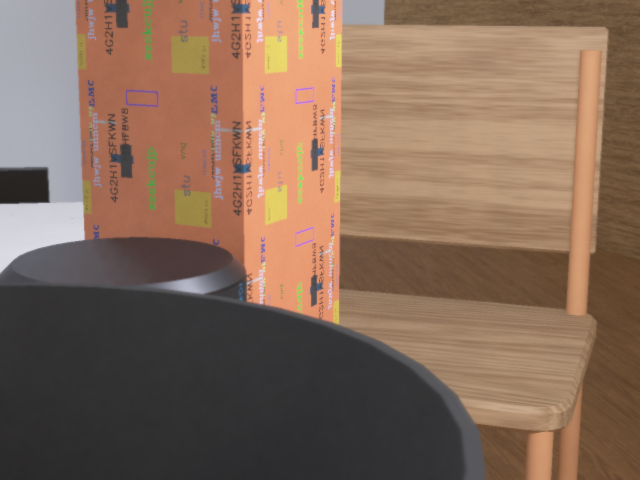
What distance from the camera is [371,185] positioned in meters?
1.569

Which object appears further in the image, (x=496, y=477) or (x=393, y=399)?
(x=496, y=477)

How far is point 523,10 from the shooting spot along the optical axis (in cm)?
439.8

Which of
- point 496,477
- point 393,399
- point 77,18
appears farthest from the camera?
point 496,477

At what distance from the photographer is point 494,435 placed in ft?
7.479

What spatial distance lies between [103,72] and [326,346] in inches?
6.73

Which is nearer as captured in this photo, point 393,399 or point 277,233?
point 393,399

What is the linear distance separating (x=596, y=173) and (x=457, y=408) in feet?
4.346

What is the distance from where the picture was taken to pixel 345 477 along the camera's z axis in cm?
24.1

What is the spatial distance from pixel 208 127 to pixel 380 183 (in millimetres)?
1215

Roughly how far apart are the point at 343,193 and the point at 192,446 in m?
1.318

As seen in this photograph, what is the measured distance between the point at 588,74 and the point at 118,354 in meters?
1.248

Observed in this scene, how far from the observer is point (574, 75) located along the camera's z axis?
4.754 ft

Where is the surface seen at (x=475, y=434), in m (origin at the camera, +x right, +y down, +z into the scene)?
(0.026, 0.032, 0.180)

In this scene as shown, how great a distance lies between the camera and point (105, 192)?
0.382 meters

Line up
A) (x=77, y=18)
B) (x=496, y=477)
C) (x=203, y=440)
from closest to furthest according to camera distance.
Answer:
(x=203, y=440) < (x=77, y=18) < (x=496, y=477)

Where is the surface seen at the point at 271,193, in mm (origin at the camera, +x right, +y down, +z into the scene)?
(-17, -16, 370)

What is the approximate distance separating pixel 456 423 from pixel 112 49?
8.95 inches

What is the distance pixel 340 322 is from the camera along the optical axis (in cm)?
145.6

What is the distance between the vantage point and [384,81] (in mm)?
1533

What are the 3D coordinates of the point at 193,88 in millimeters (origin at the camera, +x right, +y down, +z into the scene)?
(-42, -50, 356)

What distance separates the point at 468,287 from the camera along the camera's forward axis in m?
3.511

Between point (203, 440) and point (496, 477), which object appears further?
point (496, 477)
